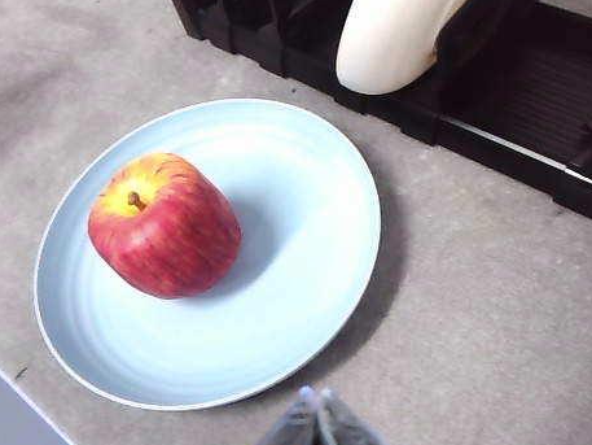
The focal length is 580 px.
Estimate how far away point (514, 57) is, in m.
0.36
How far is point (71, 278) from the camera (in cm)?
34.5
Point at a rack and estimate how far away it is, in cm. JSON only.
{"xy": [514, 104], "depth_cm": 34.7}
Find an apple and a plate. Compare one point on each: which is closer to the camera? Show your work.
Apple: at (166, 226), depth ≈ 28.0 cm
Plate: at (283, 274), depth ≈ 32.7 cm
Depths: 28.0 < 32.7
Closer to the camera: apple
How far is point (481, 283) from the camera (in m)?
0.30
